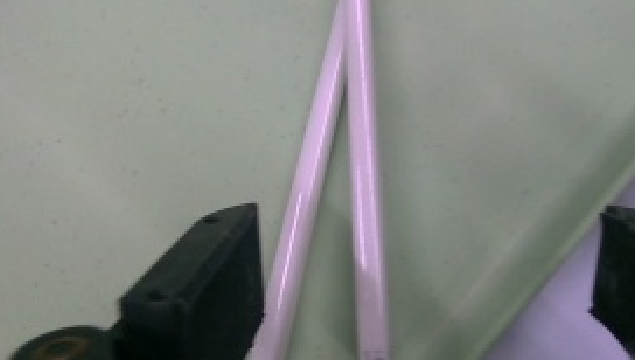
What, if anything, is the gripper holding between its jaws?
Nothing
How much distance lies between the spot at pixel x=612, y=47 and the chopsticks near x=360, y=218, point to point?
I get 7.9 centimeters.
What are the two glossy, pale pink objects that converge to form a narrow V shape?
Long, thin sticks
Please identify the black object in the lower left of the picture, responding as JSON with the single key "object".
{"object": "gripper finger"}
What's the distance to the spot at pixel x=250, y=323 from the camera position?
Roughly 8.9 centimeters from the viewpoint.
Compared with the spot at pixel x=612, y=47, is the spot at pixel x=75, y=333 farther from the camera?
no
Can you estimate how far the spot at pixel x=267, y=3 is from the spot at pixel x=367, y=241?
Estimated: 6.6 centimeters.
